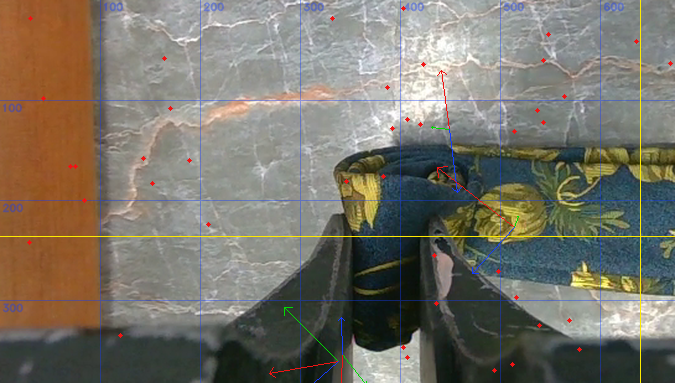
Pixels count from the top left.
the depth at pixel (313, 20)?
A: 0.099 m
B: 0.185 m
B
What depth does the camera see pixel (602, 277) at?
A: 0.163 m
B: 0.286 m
A
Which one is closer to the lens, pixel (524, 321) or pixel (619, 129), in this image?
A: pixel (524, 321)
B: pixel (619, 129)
A
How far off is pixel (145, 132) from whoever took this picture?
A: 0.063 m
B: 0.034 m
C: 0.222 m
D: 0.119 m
C
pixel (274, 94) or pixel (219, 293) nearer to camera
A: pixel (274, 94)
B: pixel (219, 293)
A
